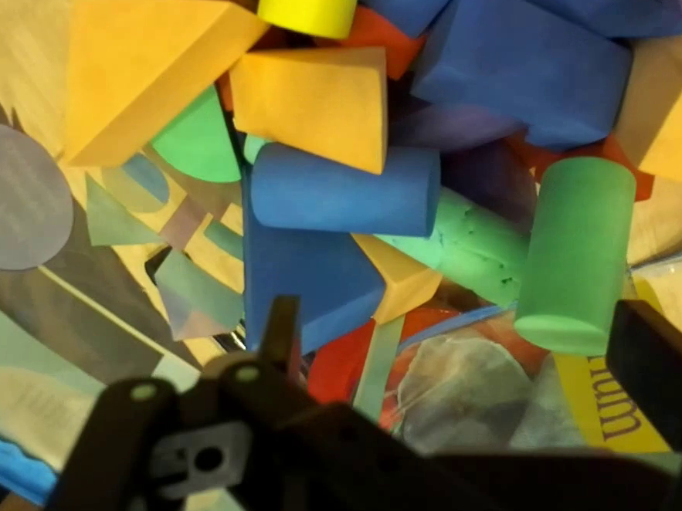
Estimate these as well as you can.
**distance from the cylinder at <578, 250> to the orange block at <374, 32>?**
About 12.9 centimetres apart.

**What distance separates the orange block at <374, 32> from the camera?**
It's roughly 25.2 centimetres from the lens.

**Camera-to-big blue block at <626, 7> range?**
Close to 21.6 centimetres.

**Depth of the cylinder at <578, 250> from the viewer?**
I'd estimate 21.7 centimetres.

**how long the cylinder at <578, 250> is?**
Estimated 8.1 centimetres.

